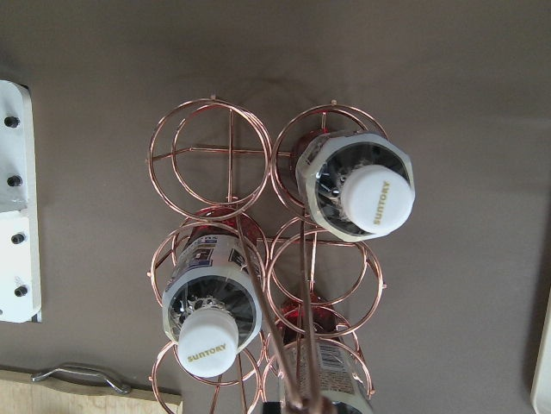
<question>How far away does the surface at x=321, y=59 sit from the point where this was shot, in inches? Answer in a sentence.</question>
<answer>The distance between the lens and the surface at x=321, y=59 is 14.6in.</answer>
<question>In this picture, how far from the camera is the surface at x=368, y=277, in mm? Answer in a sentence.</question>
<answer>From where the picture was taken, the surface at x=368, y=277 is about 411mm away.</answer>
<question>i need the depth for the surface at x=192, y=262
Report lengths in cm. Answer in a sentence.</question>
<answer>Relative to the camera, the surface at x=192, y=262 sits at a depth of 25.7cm.</answer>
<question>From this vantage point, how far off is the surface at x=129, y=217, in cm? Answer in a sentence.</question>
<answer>The distance from the camera to the surface at x=129, y=217 is 41.7cm.</answer>
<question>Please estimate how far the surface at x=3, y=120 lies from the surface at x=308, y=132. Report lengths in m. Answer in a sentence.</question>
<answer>A string stretched from the surface at x=3, y=120 to the surface at x=308, y=132 would measure 0.297m.</answer>
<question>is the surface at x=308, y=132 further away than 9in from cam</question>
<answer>Yes</answer>
